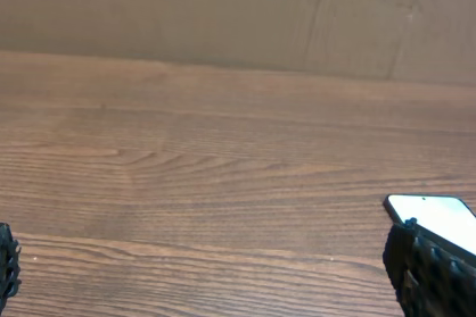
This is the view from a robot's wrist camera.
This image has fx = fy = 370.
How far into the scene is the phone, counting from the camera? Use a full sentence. Looking through the camera, the phone is about 13.3 inches away.
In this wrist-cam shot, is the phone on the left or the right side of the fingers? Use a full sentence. For alignment with the phone, the direction of travel is right.
